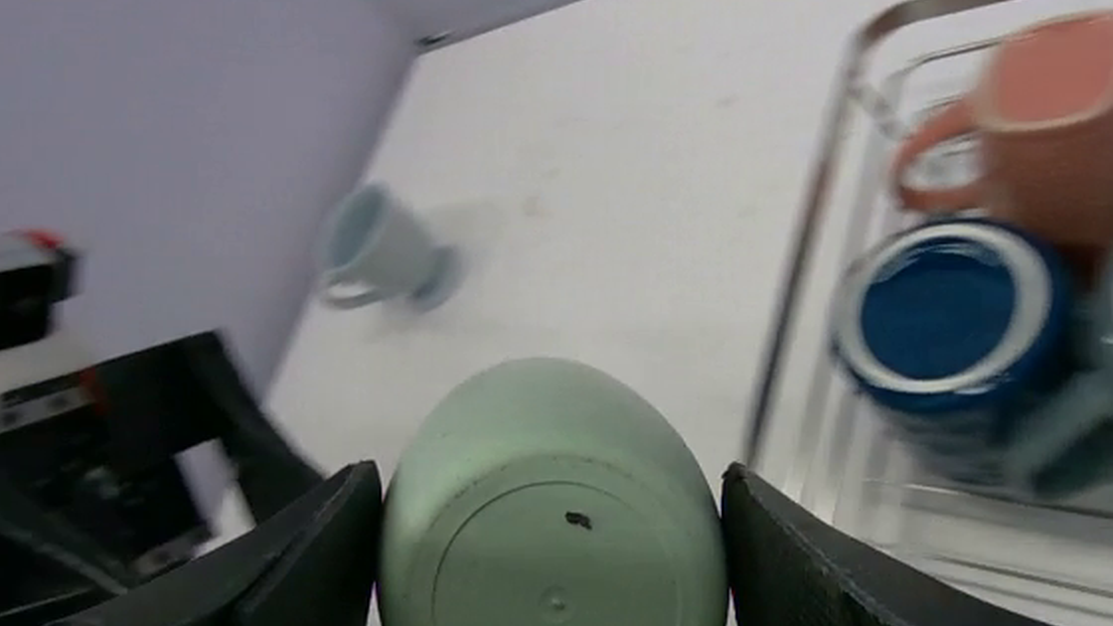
Carrying the dark blue cup at x=953, y=313 to the green mug at x=551, y=589 means a horizontal move to the left in the frame.
Pushing the green mug at x=551, y=589 to the dish rack at x=1086, y=565 moves it, in depth from the camera, farther
the depth move for the salmon-pink mug at x=1068, y=112 to reach the green mug at x=551, y=589, relative to the camera, is closer
The green mug at x=551, y=589 is placed, relative to the salmon-pink mug at x=1068, y=112, to the left in this shot.
Pushing the green mug at x=551, y=589 to the dark blue cup at x=953, y=313 moves it, in depth from the camera, farther
The side of the image the green mug at x=551, y=589 must move toward to reach the dish rack at x=1086, y=565 is the right.
